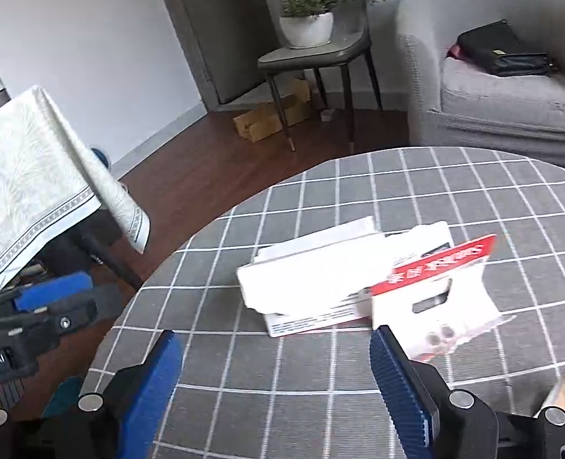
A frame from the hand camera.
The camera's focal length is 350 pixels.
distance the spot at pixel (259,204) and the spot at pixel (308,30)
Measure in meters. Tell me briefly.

Close to 1.185 m.

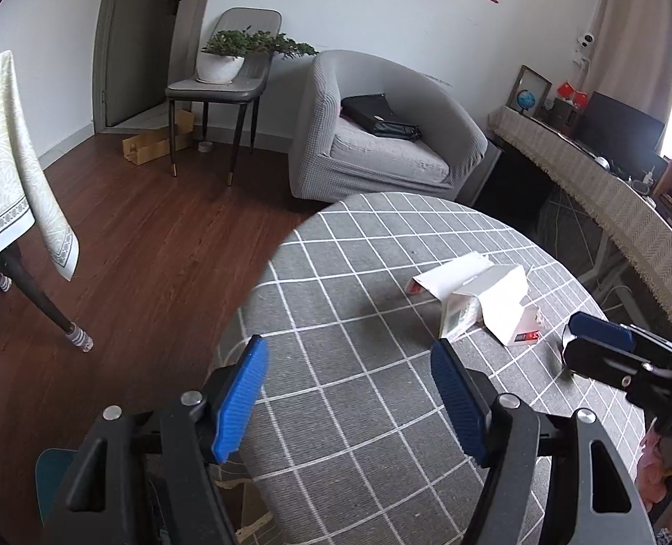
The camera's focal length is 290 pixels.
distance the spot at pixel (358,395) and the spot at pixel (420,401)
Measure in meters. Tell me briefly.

Close to 0.041 m.

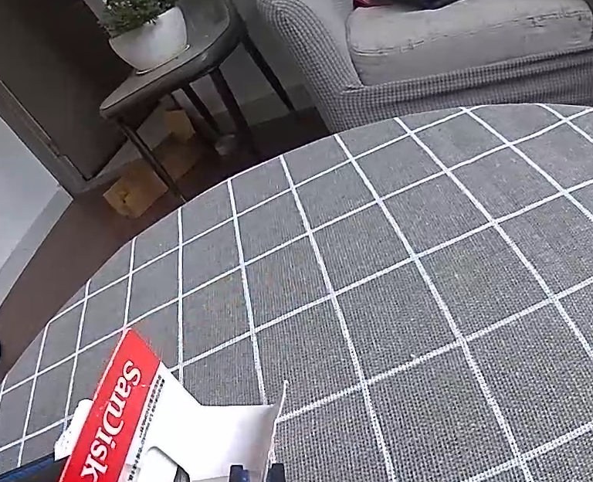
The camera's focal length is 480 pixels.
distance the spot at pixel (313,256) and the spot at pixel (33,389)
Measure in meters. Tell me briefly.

Close to 0.159 m.

